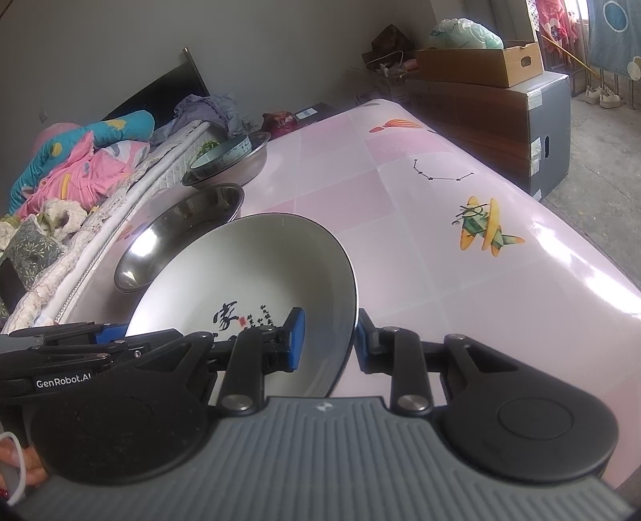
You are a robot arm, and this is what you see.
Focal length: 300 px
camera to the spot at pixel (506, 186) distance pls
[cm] 24.3 centimeters.
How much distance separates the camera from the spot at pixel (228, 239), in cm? 21.0 centimeters.
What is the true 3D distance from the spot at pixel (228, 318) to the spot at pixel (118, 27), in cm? 238.1 centimeters.
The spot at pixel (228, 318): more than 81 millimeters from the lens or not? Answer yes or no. Yes.
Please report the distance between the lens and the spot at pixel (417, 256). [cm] 21.3 centimeters.
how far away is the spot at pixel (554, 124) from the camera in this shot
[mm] 703 millimeters.
